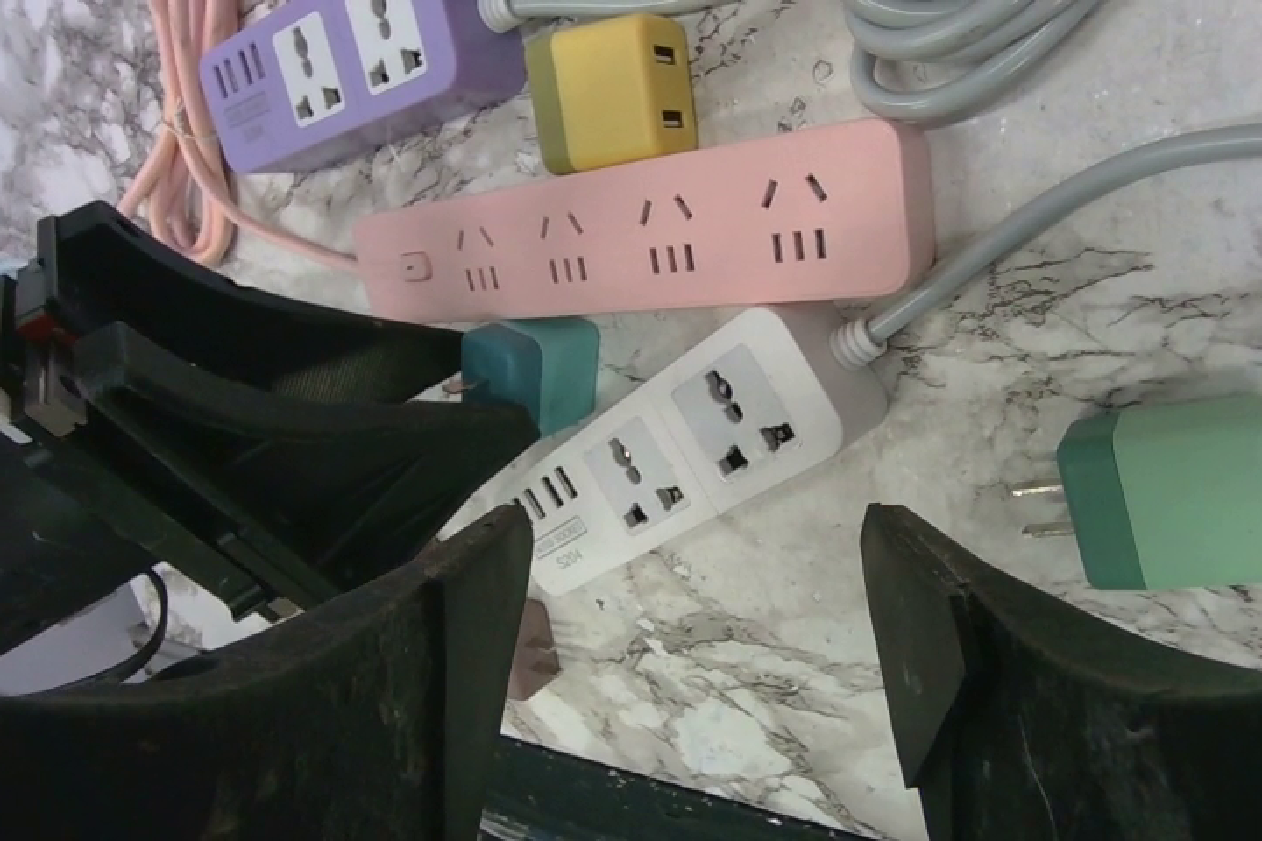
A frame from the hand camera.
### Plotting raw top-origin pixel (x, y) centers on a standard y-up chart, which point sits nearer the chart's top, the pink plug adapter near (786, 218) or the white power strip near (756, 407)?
the white power strip

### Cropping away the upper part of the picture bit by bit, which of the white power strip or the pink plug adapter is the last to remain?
the white power strip

